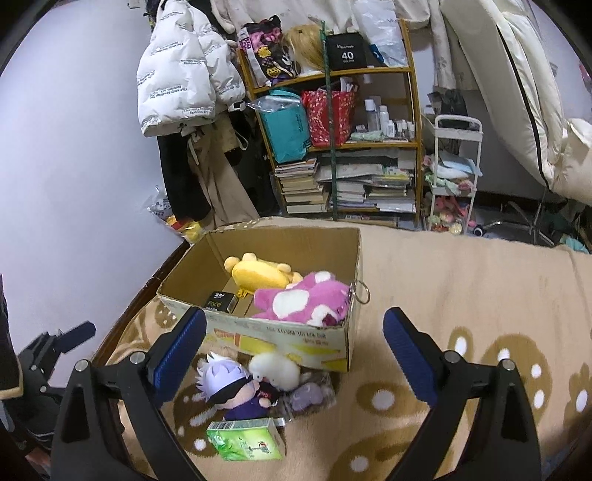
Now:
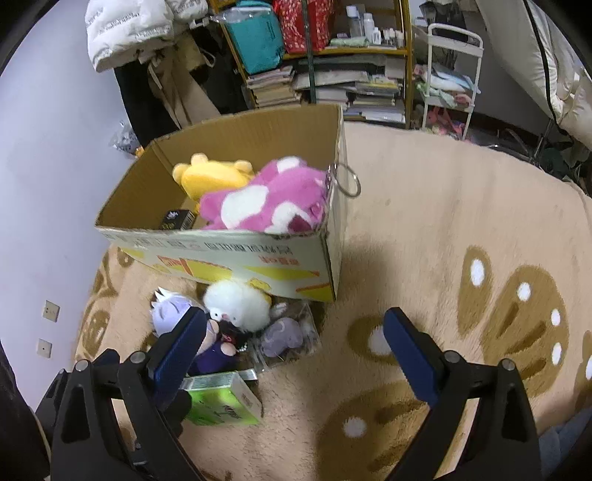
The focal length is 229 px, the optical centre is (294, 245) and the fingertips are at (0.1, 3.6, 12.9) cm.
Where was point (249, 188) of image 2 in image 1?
[294, 291]
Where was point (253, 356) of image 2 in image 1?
[282, 410]
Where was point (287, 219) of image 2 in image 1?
[322, 316]
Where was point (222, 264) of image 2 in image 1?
[271, 341]
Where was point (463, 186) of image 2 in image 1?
[455, 278]
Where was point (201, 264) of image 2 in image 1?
[253, 339]
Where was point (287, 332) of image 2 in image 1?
[311, 392]
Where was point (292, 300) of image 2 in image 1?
[316, 370]
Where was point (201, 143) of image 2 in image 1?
[249, 242]
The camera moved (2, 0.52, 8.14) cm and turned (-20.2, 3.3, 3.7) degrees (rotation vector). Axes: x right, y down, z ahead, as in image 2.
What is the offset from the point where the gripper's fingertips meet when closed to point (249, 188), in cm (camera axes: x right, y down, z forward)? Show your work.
Same point in image 1: (294, 291)
Lens distortion: small
With the camera's turn undone = (294, 291) rotated by (20.2, -3.3, -3.7) degrees = (281, 210)
Shift in x = 281 − 249 = 32 px
Pixels from centre = 281 − 294 = -13 px
Depth = (focal length × move right − pixels from centre × move ahead) / shift = (229 × 2 − (-13) × 8.14) / 32 = (458 − (-105.82)) / 32 = 563.82 / 32 = 17.6 cm
Right of the camera ≈ -3.6 cm
Down from the camera ≈ -4.5 cm
From the fingertips = (right, down, depth) − fingertips = (-3.6, -4.5, 17.6) − (0.1, 3.6, 12.9) = (-3.7, -8.1, 4.7) cm
Between the fingers? no
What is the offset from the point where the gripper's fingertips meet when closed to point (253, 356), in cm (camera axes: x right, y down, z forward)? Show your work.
Same point in image 1: (282, 410)
Lens distortion: too large to triangulate
Depth ≈ 19.8 cm
Right of the camera ≈ -3.9 cm
Down from the camera ≈ 10.6 cm
From the fingertips = (right, down, depth) − fingertips = (-3.9, 10.6, 19.8) − (0.1, 3.6, 12.9) = (-4.0, 7.0, 6.9) cm
Between the fingers? no
